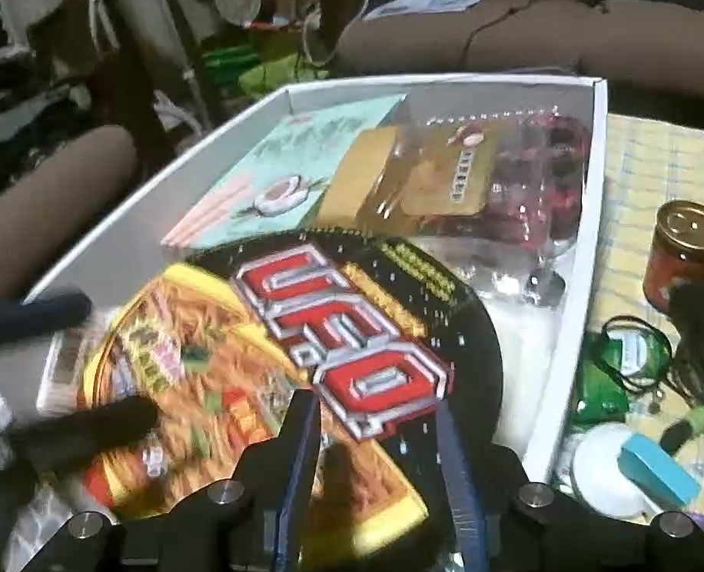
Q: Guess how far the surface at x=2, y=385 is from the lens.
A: 0.244 m
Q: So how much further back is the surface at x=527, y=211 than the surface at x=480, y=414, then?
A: 0.081 m
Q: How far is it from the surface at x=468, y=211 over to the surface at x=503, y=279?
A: 0.039 m
